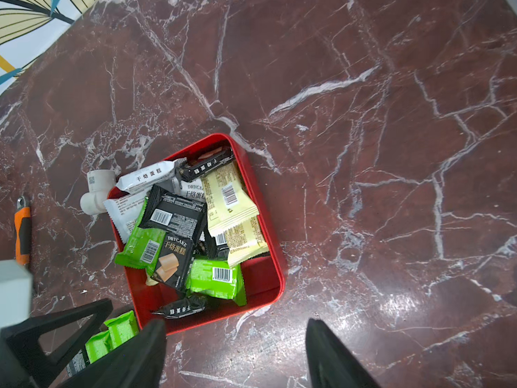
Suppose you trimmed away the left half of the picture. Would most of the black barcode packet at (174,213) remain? No.
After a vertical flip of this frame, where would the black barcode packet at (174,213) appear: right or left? Left.
